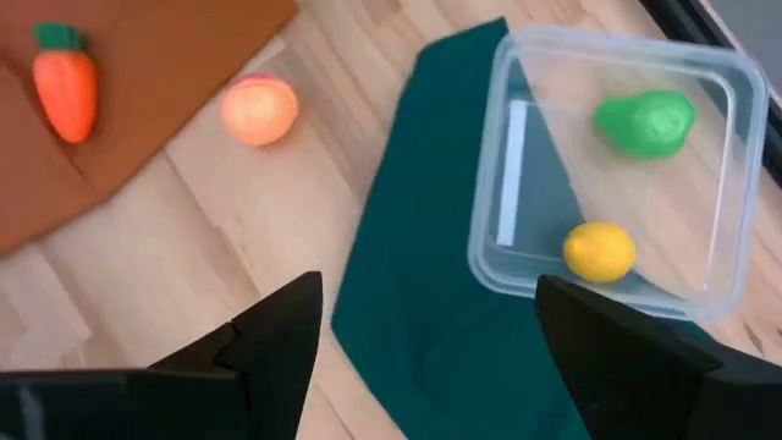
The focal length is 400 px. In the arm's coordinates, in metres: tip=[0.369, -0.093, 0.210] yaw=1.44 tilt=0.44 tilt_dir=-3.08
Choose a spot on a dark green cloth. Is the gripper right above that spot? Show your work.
Dark green cloth: pixel (428, 281)
Where the gripper would land: (426, 266)
Gap right in the picture ≈ 0.002 m
Gap up in the picture ≈ -0.012 m
Picture right, in the arm's axes = (cos(yaw), sin(yaw)) = (cos(1.44), sin(1.44)) = (0.130, 0.991)
Picture up, in the arm's axes = (-sin(yaw), cos(yaw)) = (-0.991, 0.130)
Move = gap right · picture right + gap up · picture up = 0.002 · (0.130, 0.991) + (-0.012) · (-0.991, 0.130) = (0.012, 0.000) m
Target = tip + move = (0.369, -0.093) + (0.012, 0.000) = (0.381, -0.093) m
Length of the move = √(0.012² + 0.000²) = 0.012 m
Lined up (within 0.02 m)? 0.012 < 0.02, so yes
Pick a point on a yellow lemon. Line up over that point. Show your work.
Yellow lemon: pixel (599, 251)
Where the gripper would land: (426, 266)
Gap right in the picture ≈ 0.118 m
Gap up in the picture ≈ 0.011 m
Picture right, in the arm's axes = (cos(yaw), sin(yaw)) = (cos(1.44), sin(1.44)) = (0.130, 0.991)
Picture up, in the arm's axes = (-sin(yaw), cos(yaw)) = (-0.991, 0.130)
Move = gap right · picture right + gap up · picture up = 0.118 · (0.130, 0.991) + 0.011 · (-0.991, 0.130) = (0.004, 0.118) m
Target = tip + move = (0.369, -0.093) + (0.004, 0.118) = (0.373, 0.025) m
Length of the move = √(0.004² + 0.118²) = 0.118 m
Lined up before moving (within 0.02 m)? 0.118 ≥ 0.02, so no
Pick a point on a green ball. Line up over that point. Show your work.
Green ball: pixel (645, 122)
Where the gripper would land: (426, 266)
Gap right in the picture ≈ 0.149 m
Gap up in the picture ≈ 0.098 m
Picture right, in the arm's axes = (cos(yaw), sin(yaw)) = (cos(1.44), sin(1.44)) = (0.130, 0.991)
Picture up, in the arm's axes = (-sin(yaw), cos(yaw)) = (-0.991, 0.130)
Move = gap right · picture right + gap up · picture up = 0.149 · (0.130, 0.991) + 0.098 · (-0.991, 0.130) = (-0.078, 0.160) m
Target = tip + move = (0.369, -0.093) + (-0.078, 0.160) = (0.291, 0.067) m
Length of the move = √((-0.078)² + 0.160²) = 0.178 m
Lined up before moving (within 0.02 m)? 0.178 ≥ 0.02, so no
